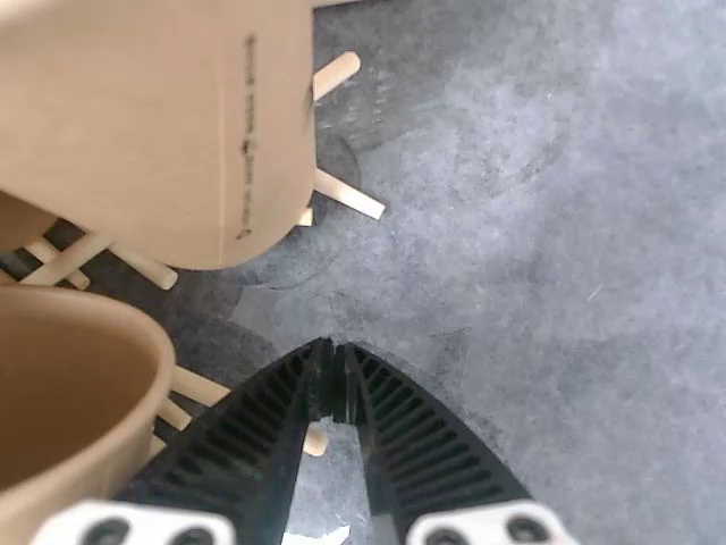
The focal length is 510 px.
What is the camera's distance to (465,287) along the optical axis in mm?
141

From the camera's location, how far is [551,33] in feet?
0.494

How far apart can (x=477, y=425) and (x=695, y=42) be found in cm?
12.7

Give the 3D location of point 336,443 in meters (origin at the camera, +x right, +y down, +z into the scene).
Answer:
(-0.010, 0.045, 0.137)

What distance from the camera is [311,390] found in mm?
115

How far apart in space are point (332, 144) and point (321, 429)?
80mm

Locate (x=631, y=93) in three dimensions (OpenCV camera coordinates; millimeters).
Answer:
(74, -51, 148)

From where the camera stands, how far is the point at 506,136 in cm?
14.7

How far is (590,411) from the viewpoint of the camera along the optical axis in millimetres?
136

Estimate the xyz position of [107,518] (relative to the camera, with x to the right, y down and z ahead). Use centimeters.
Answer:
(-3.7, 3.4, 7.1)

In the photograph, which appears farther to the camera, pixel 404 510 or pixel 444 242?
pixel 444 242

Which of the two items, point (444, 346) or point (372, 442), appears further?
point (444, 346)

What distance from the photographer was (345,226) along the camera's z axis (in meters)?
0.145

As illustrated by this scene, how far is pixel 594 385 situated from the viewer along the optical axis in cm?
13.7

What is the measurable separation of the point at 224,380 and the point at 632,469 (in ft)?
0.362

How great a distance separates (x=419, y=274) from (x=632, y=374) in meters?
0.063

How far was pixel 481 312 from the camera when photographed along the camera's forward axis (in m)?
0.140

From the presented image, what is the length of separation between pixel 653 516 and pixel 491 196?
93mm

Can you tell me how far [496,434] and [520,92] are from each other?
3.79 inches

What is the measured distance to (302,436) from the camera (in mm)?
109

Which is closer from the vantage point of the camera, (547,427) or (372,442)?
(372,442)
